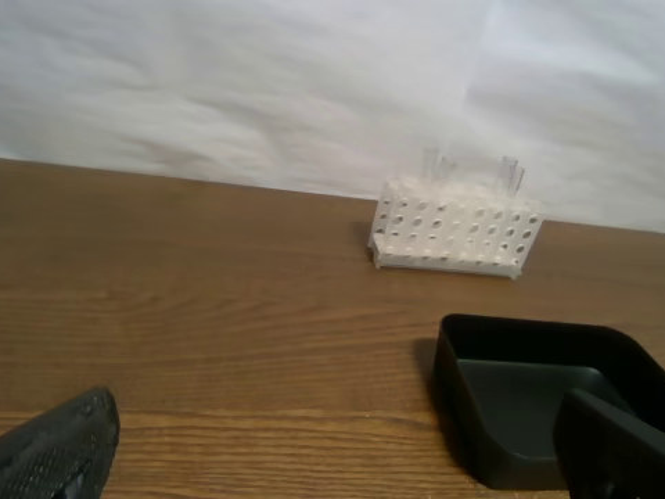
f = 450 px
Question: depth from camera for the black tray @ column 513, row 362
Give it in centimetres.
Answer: 40.9 centimetres

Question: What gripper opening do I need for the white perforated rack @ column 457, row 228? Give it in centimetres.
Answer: 9.9 centimetres

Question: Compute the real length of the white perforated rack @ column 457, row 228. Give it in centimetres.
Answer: 18.6 centimetres

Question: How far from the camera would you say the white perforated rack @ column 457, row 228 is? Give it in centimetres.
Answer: 49.2 centimetres

